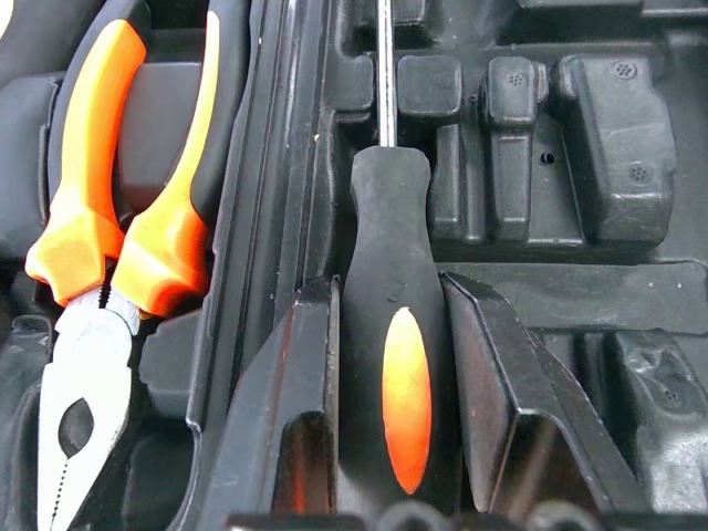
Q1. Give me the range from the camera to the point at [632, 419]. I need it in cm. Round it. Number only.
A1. 9

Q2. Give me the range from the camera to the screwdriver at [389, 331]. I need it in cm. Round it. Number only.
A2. 8

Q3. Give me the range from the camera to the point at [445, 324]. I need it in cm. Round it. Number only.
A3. 8

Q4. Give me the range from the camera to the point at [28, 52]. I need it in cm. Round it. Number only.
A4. 13

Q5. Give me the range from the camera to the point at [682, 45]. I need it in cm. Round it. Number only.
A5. 12

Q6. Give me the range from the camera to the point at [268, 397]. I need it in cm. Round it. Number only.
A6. 6

